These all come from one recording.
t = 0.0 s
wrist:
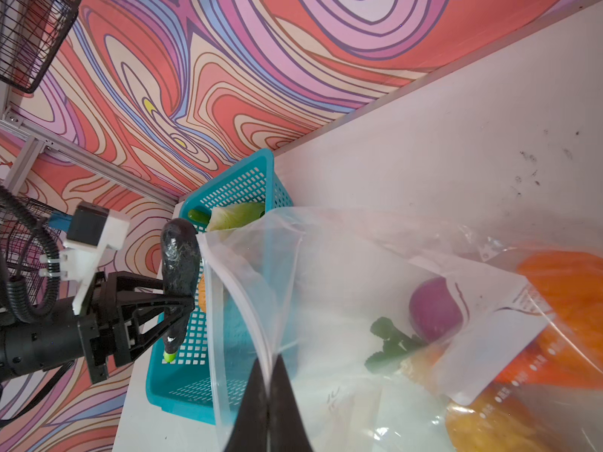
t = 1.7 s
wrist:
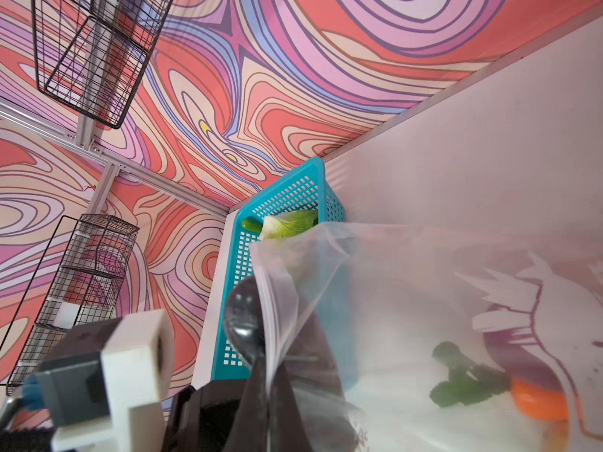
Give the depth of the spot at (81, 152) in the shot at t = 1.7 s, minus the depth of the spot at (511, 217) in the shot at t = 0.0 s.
13.2 inches
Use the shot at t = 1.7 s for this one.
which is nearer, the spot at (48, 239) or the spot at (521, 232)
The spot at (521, 232)
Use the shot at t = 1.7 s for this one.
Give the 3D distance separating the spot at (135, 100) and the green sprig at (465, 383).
~27.9 inches
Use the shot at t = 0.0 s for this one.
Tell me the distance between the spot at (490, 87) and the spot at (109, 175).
~34.2 inches
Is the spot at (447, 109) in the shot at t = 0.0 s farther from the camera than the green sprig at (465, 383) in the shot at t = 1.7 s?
Yes
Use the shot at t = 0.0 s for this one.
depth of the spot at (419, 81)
~17.1 inches
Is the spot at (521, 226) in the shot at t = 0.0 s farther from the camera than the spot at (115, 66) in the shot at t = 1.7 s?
No
